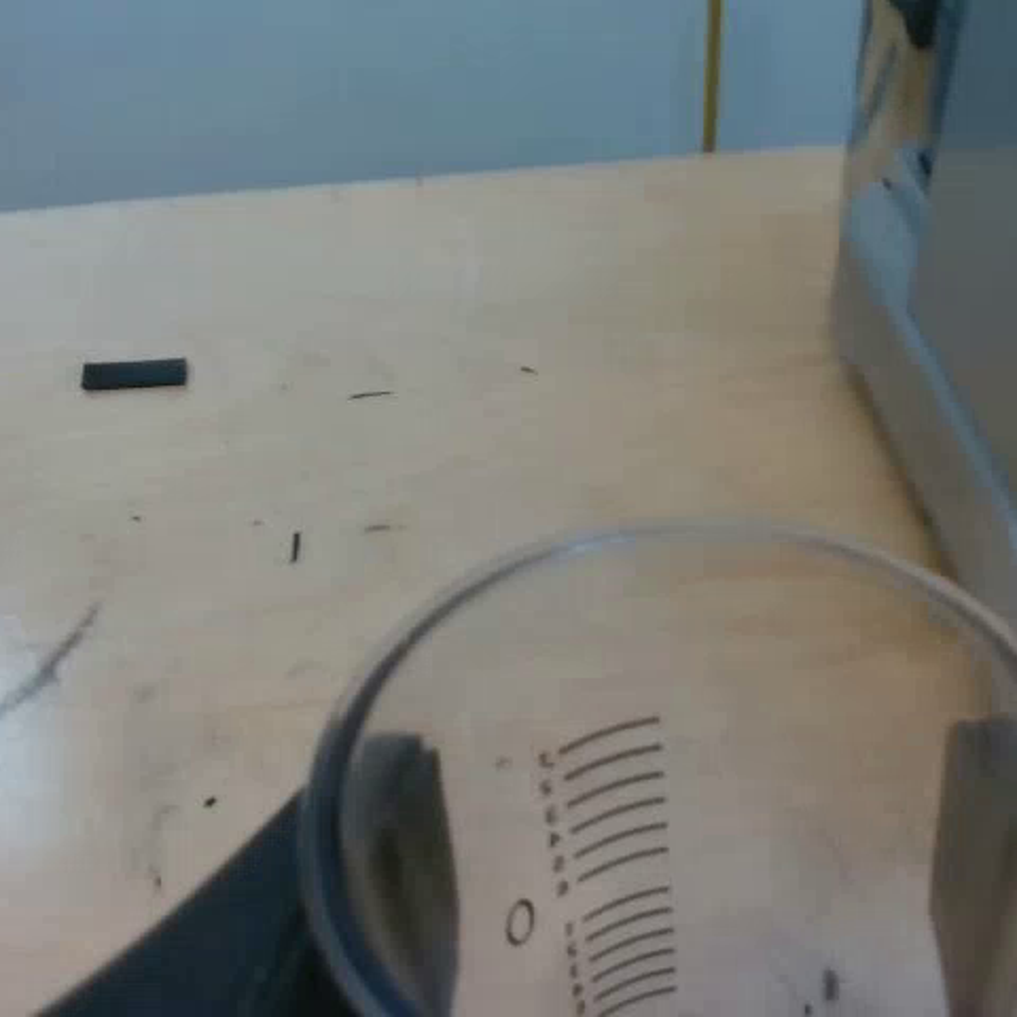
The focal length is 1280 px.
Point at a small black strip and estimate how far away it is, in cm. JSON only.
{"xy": [136, 376], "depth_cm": 40.4}
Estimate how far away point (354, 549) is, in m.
0.35
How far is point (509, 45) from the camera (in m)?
0.90
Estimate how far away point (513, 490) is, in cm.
36.4
